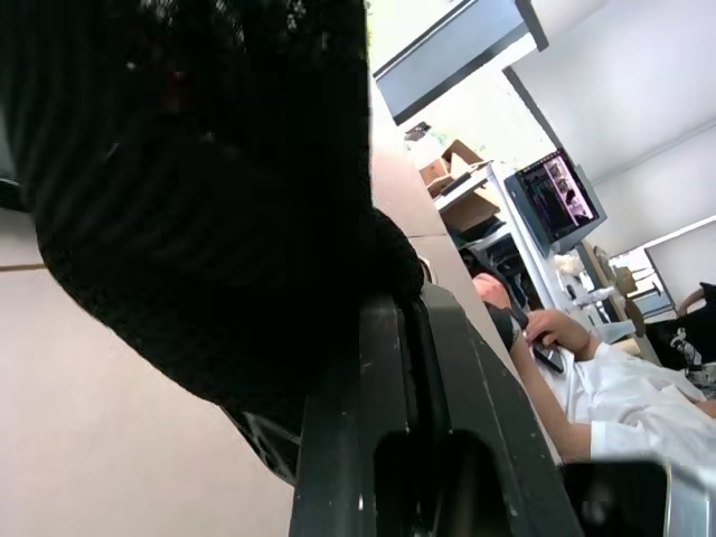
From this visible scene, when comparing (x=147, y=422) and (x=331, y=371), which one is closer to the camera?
(x=331, y=371)

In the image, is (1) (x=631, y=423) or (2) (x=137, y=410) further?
(1) (x=631, y=423)

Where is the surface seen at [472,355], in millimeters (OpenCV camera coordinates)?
(18, 13, 68)

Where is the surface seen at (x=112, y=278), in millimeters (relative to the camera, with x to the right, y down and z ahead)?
(-37, 1, 66)

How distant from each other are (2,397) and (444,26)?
1257mm

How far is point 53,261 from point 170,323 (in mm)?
20

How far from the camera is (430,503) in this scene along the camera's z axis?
6.3 centimetres

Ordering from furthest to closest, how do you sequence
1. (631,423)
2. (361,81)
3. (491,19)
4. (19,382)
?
(491,19) > (631,423) > (19,382) > (361,81)

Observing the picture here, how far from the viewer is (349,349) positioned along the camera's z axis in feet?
0.22

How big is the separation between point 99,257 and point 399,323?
0.05 m

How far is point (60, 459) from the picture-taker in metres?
0.17

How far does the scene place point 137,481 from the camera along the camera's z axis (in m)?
0.19

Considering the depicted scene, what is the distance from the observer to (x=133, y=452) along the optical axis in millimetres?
194

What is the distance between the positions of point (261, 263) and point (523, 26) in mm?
1306

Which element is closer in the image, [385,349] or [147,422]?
[385,349]

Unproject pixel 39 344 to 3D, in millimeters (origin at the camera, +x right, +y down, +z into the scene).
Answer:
(-135, 31, 185)

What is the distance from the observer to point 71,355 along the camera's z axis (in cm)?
19.2

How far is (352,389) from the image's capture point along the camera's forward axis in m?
0.06

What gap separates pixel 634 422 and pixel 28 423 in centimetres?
99.1

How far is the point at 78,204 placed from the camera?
0.06m

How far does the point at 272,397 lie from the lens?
0.07 m

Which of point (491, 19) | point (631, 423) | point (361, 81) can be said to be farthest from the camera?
point (491, 19)
